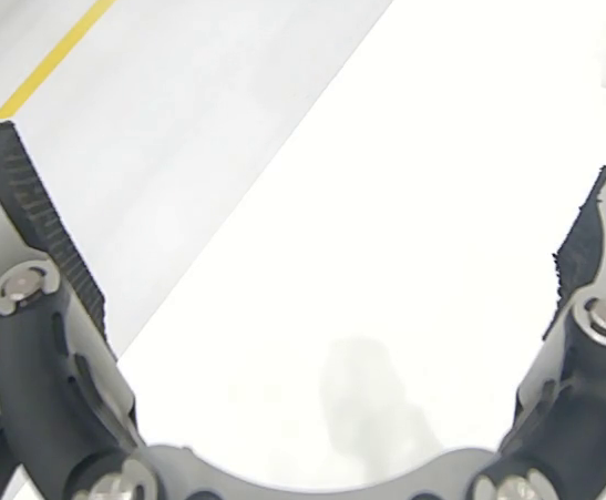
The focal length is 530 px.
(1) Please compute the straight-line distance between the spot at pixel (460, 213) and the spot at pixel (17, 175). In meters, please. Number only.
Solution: 0.208
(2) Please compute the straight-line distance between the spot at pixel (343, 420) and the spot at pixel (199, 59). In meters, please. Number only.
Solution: 1.293
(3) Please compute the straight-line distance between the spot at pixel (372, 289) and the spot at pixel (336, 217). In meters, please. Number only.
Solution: 0.045
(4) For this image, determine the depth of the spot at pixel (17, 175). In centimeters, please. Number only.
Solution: 10.2
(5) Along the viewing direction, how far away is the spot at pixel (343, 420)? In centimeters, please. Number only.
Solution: 25.1
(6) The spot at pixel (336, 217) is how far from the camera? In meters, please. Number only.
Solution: 0.287
